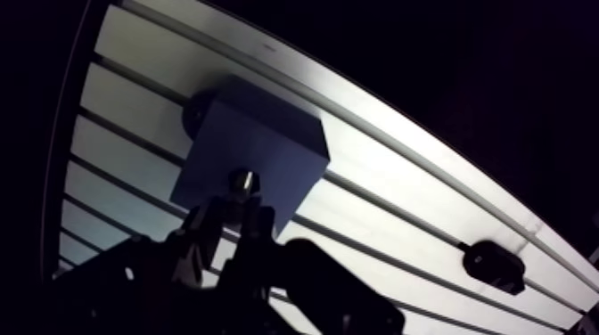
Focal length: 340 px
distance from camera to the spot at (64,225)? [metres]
The z-distance from the camera to the spot at (64,225) is 0.307 m.
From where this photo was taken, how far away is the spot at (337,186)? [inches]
The camera is separated from the spot at (337,186) by 11.2 in.
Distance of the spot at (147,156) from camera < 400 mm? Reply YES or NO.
YES
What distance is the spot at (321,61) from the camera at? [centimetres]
Measured from the camera, the spot at (321,61) is 23.8 cm away.
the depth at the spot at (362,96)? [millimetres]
The spot at (362,96) lies at roughly 249 mm from the camera.
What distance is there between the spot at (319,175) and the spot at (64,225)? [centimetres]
The spot at (64,225) lies at a distance from the spot at (319,175) of about 29.1 cm.
